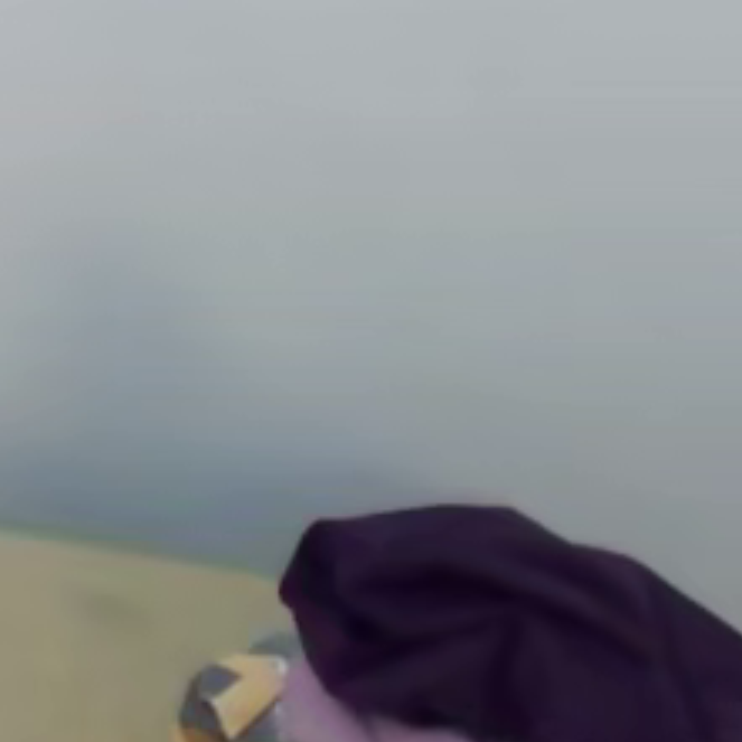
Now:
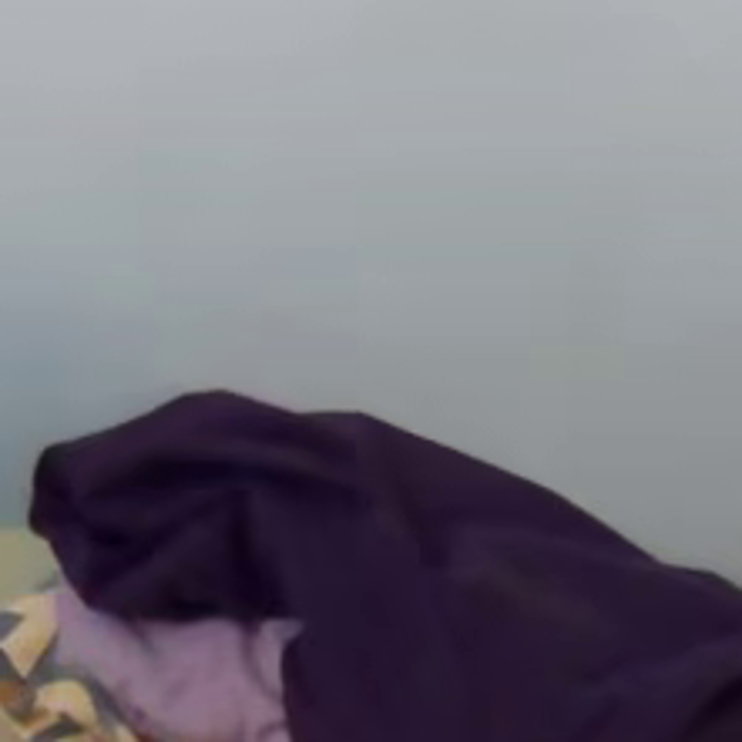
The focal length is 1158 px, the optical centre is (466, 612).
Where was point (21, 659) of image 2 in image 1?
[230, 720]
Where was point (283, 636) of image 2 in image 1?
out of view
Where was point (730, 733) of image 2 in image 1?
out of view
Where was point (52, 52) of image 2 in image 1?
[365, 103]
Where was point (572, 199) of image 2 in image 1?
out of view
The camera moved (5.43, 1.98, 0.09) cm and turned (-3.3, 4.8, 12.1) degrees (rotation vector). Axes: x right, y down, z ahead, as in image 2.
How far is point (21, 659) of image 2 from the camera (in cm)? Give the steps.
Match in image 1: (230, 720)
Lens distortion: too large to triangulate
Depth by eye ≈ 41.2 cm
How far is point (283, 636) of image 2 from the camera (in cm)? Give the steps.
Match in image 1: out of view, so can't triangulate
Depth by eye ≈ 37.6 cm
